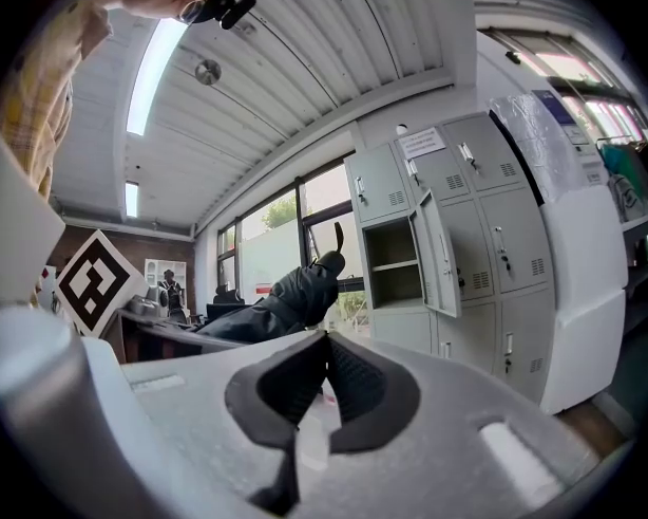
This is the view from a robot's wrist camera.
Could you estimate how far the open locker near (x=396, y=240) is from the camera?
43.3 in
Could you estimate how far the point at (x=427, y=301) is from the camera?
24.5 in
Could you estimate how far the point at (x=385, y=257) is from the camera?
44.8 in
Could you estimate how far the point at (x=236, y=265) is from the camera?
112.9 in
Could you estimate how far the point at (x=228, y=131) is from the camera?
57.7 in
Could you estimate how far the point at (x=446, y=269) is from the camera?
17.4 in
